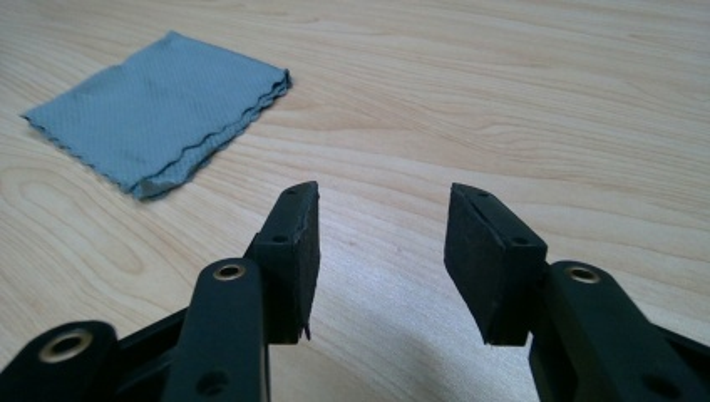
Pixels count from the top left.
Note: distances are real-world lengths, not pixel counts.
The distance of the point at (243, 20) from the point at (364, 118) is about 0.17 m.
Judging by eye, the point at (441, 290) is 0.14 m from the camera.
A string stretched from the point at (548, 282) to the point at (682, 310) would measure 0.10 m.
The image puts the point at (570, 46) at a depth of 0.25 m.
